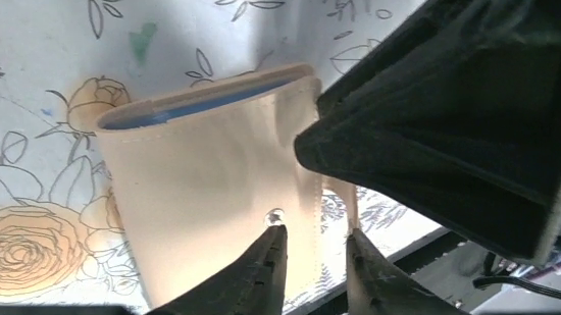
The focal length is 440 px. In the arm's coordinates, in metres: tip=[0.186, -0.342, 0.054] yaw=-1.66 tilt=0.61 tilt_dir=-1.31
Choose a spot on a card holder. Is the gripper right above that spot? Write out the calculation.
Card holder: at (211, 179)
Spot straight below the gripper: (276, 192)
Error right in the picture ≈ -0.024 m
Error up in the picture ≈ 0.016 m
Picture right, in the arm's axes = (cos(yaw), sin(yaw)) = (cos(-1.66), sin(-1.66)) = (-0.089, -0.996)
Picture up, in the arm's axes = (-sin(yaw), cos(yaw)) = (0.996, -0.089)
Move = error right · picture right + error up · picture up = -0.024 · (-0.089, -0.996) + 0.016 · (0.996, -0.089) = (0.018, 0.022) m
Goal = tip + move = (0.186, -0.342) + (0.018, 0.022) = (0.204, -0.320) m
Distance to move = √(0.018² + 0.022²) = 0.028 m
Lined up (within 0.02 m)? 0.028 ≥ 0.02, so no
